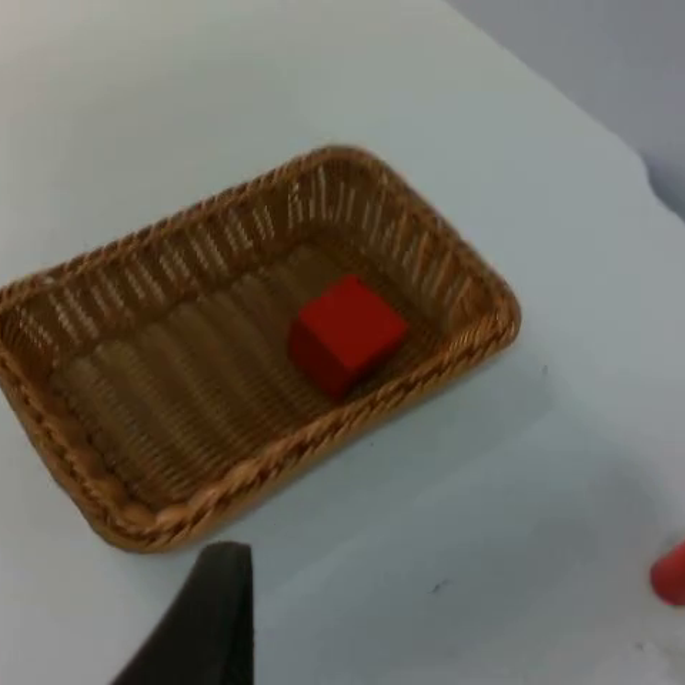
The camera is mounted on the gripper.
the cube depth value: 51 cm
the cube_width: 7 cm
